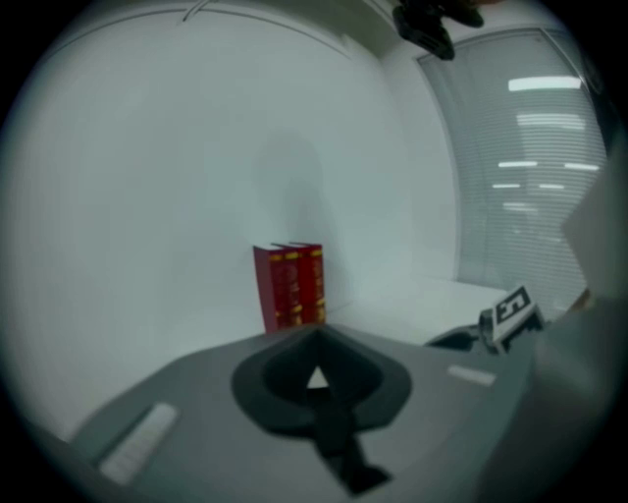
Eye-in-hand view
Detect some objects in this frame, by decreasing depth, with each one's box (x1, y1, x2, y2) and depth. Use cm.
red book: [281, 243, 326, 323], 25.9 cm
red book: [253, 246, 302, 333], 22.8 cm

